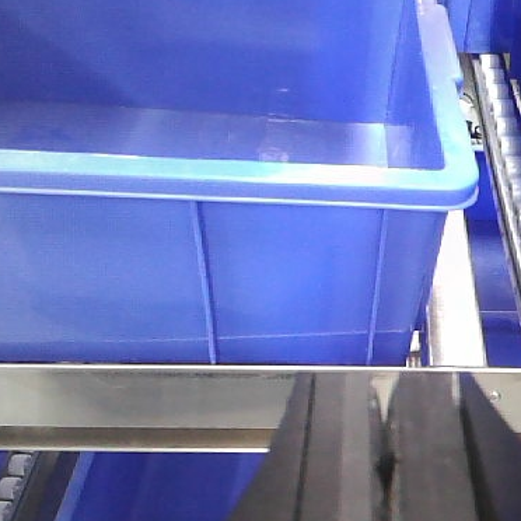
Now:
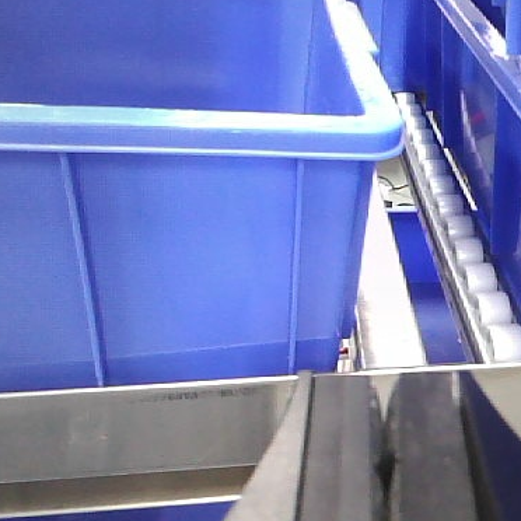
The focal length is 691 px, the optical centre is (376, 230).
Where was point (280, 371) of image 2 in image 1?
[360, 360]
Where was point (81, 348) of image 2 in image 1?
[199, 330]
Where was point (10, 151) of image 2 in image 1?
[151, 197]
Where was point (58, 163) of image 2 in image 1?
[188, 207]
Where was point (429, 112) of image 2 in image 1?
[513, 80]
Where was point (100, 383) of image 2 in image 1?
[211, 356]
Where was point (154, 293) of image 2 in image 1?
[259, 299]
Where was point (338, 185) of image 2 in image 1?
[417, 225]
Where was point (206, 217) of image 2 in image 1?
[304, 246]
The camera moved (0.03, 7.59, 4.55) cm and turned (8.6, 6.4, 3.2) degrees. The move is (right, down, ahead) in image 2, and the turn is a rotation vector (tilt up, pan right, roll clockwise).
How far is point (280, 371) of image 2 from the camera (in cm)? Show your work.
Match in image 1: (360, 360)
Lens distortion: small
Corrected for the turn = (360, 360) rotated by (-8.6, -6.4, -3.2) degrees = (291, 476)
Shift in y = 476 - 371 = 105 px
Pixels from centre = 476 - 230 = 246 px
Depth = (focal length * move down - pixels from centre * move ahead) / shift = (691 * 7.59 - 246 * 4.55) / 105 = (5244.69 - 1119.3) / 105 = 4125.39 / 105 = 39.3 cm
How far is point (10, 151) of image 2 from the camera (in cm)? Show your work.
Match in image 1: (151, 197)
Lens distortion: small
Corrected for the turn = (151, 197) rotated by (-8.6, -6.4, -3.2) degrees = (62, 317)
Shift in y = 317 - 151 = 166 px
Pixels from centre = 317 - 230 = 87 px
Depth = (focal length * move down - pixels from centre * move ahead) / shift = (691 * 7.59 - 87 * 4.55) / 166 = (5244.69 - 395.85) / 166 = 4848.84 / 166 = 29.2 cm
